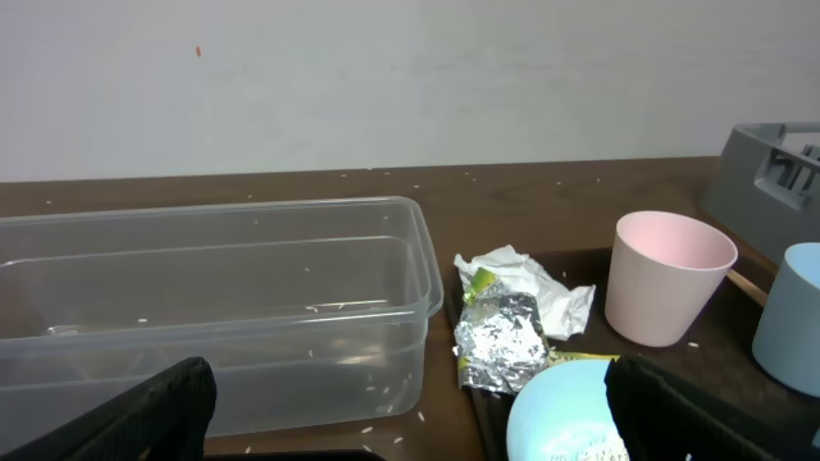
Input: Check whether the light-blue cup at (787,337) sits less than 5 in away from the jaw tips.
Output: no
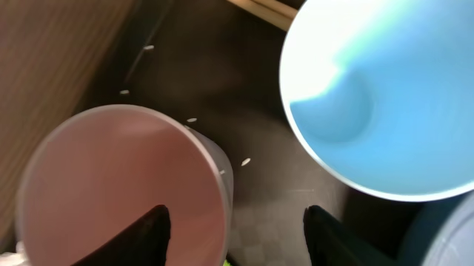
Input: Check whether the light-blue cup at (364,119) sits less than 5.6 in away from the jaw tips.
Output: yes
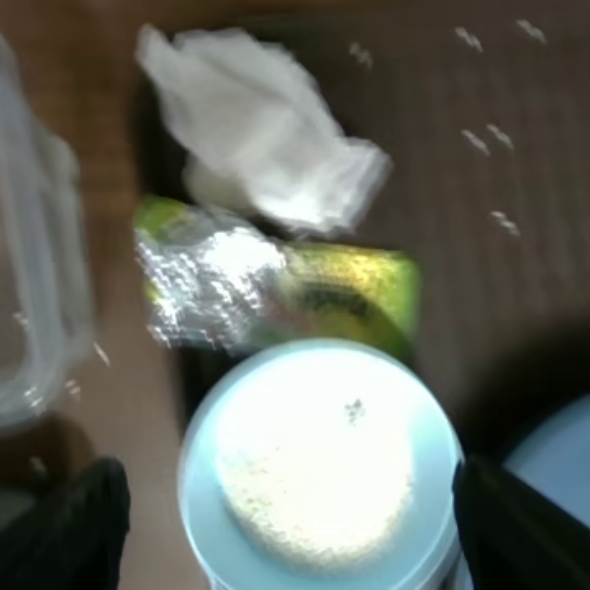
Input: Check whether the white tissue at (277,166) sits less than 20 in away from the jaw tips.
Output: yes
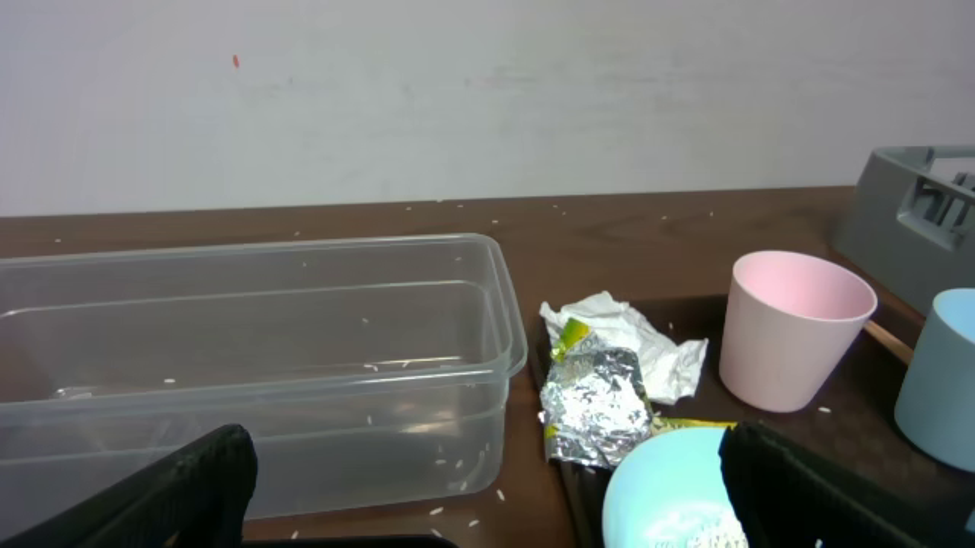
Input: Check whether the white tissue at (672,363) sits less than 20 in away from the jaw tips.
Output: yes
